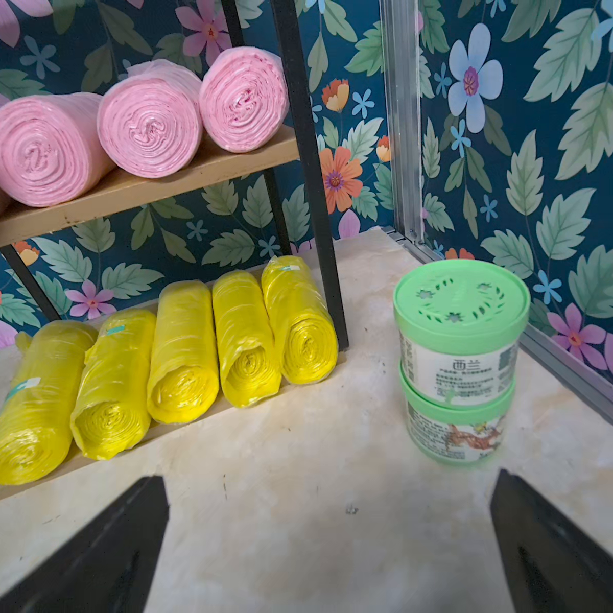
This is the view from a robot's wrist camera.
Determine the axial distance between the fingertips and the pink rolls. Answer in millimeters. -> Still 120 mm.
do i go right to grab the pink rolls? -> No.
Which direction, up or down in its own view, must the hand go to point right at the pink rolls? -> Direction: up.
